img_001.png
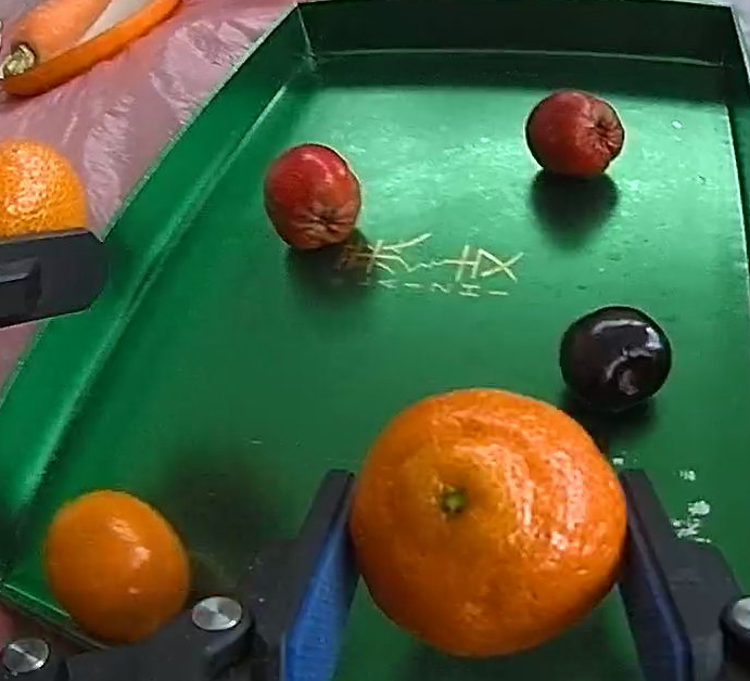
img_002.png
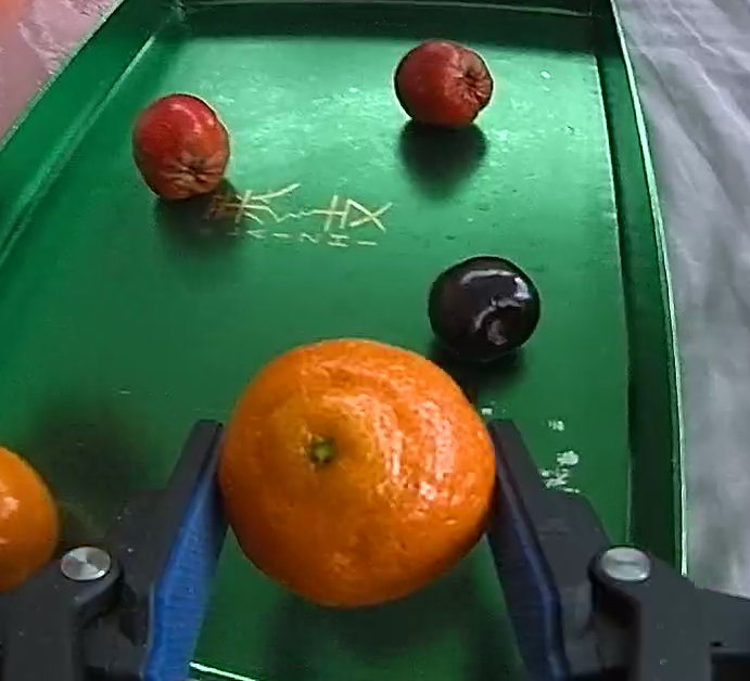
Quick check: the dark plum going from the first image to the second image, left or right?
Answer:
left
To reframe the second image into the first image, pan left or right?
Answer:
left
